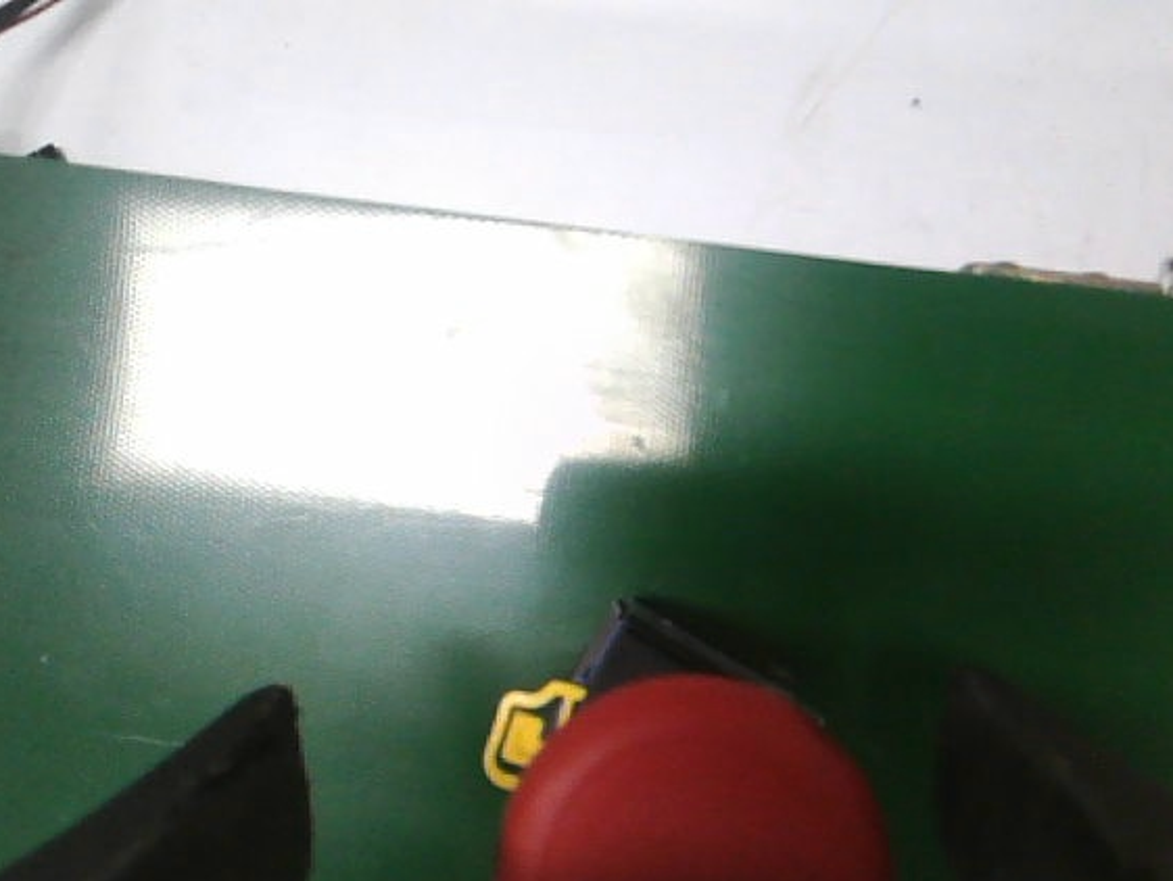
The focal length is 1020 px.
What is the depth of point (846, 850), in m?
0.10
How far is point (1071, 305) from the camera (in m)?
0.17
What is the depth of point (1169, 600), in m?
0.17
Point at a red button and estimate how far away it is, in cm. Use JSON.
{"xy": [693, 840], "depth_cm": 9.9}
